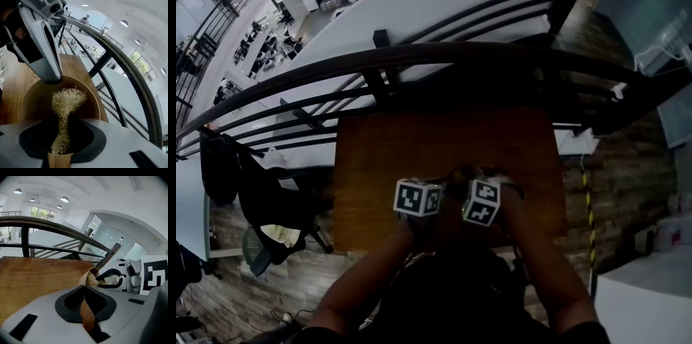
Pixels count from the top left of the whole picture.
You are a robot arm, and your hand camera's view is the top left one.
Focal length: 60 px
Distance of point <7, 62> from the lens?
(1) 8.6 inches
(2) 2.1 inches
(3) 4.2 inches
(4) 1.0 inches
(1)
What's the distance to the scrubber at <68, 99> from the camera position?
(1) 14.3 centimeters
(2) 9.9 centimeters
(2)
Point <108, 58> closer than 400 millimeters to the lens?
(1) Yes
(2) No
(2)
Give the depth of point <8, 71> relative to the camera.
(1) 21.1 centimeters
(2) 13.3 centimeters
(1)
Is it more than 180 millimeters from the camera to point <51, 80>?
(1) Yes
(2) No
(2)
